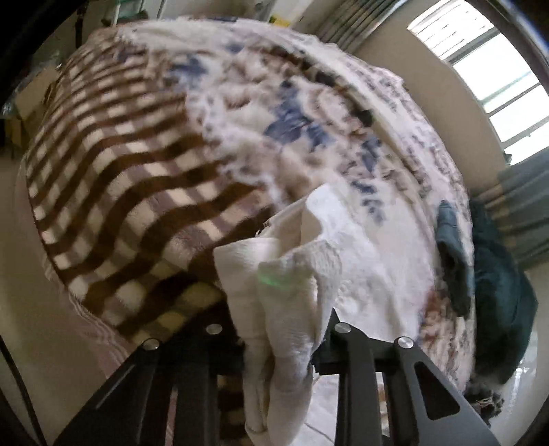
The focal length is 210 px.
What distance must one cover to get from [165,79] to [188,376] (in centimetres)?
25.2

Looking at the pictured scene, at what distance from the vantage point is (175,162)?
138 millimetres

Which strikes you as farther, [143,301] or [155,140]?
[155,140]

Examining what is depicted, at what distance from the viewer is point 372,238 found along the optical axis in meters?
0.240

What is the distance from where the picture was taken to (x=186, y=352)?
0.062 metres

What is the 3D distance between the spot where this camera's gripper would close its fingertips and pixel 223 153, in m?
0.115

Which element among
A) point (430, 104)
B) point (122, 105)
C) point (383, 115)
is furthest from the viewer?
point (430, 104)

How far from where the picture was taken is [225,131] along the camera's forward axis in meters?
0.176

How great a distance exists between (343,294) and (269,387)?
5.04 inches

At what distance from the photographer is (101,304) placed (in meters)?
0.091

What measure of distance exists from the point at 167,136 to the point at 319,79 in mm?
341

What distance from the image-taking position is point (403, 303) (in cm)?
24.3

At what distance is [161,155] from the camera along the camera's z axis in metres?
0.132

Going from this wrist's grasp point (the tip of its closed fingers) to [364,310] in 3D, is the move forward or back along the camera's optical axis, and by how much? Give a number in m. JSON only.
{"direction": "forward", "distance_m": 0.061}

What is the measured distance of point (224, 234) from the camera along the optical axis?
0.423 ft

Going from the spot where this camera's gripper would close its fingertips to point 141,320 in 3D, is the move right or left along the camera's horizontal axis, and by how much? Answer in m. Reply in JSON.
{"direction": "left", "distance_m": 0.080}

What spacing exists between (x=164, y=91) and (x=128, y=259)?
0.540 feet

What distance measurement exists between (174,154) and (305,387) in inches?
6.61

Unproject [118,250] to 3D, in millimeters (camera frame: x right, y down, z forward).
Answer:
(-95, 11, 101)

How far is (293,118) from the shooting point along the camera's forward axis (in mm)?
237

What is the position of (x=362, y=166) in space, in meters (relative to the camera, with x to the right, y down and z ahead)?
(0.129, -0.097, 0.281)

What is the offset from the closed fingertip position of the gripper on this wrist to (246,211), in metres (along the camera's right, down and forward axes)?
(-0.020, -0.050, 0.018)

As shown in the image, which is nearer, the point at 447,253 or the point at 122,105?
the point at 122,105

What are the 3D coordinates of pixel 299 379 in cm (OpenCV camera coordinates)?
(0.9, 5.7, 6.8)

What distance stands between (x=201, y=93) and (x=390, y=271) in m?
0.309

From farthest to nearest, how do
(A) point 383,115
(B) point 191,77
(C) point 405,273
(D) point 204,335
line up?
(A) point 383,115 → (C) point 405,273 → (B) point 191,77 → (D) point 204,335
